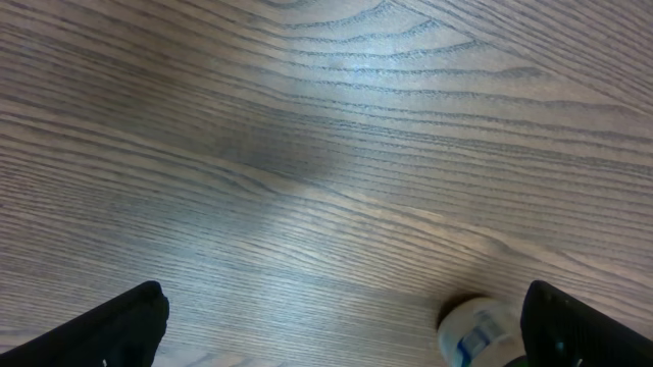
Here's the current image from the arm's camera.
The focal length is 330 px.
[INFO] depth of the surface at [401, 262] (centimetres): 26.2
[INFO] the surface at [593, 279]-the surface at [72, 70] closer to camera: surface at [72, 70]
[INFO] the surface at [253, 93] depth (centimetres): 20.2
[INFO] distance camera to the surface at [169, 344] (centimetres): 25.9
